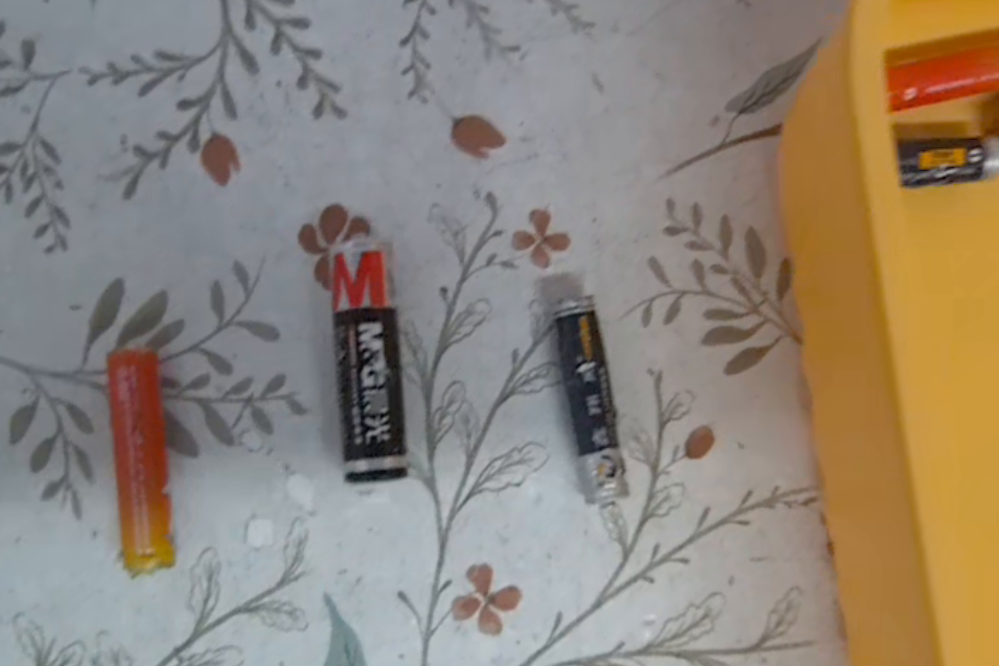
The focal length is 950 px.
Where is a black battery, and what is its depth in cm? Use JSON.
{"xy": [360, 266], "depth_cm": 20.0}
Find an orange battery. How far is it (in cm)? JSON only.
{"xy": [133, 366], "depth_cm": 19.6}
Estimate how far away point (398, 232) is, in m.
0.214
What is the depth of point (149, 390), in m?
0.197
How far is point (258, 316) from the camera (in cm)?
20.9
